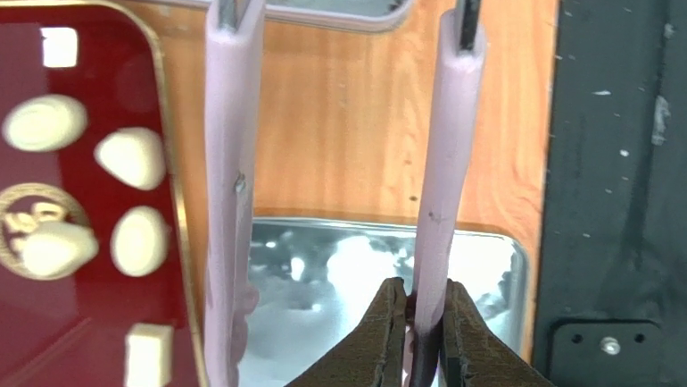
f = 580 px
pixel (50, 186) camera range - 34.3 cm
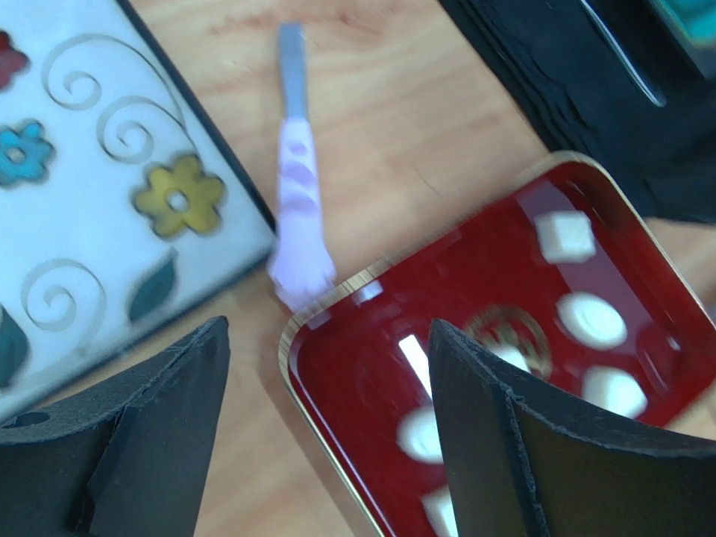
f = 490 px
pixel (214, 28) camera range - 29.9 cm
